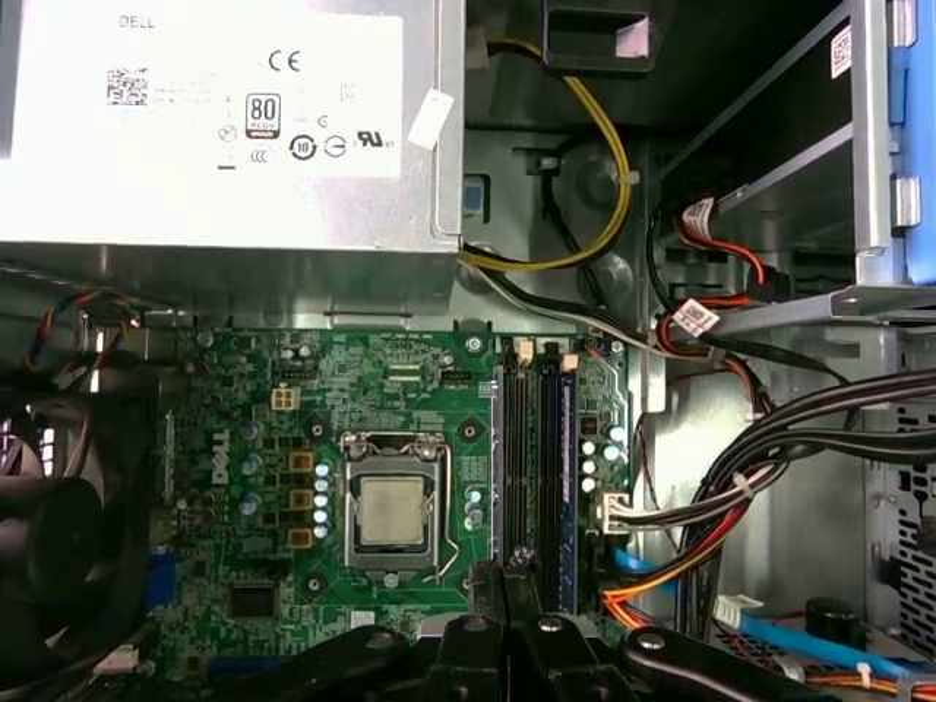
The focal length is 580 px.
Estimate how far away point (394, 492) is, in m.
0.28
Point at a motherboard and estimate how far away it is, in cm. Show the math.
Pixel: (342, 471)
Edge pixels: (163, 504), (601, 504)
Apparent size = 601 - 163 = 438 px
Actual size ≈ 21.2 cm
Depth = focal length · actual size / apparent size = 580 · 21.2 / 438 = 28.1 cm
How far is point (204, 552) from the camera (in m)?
0.28
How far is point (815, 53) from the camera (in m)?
0.18
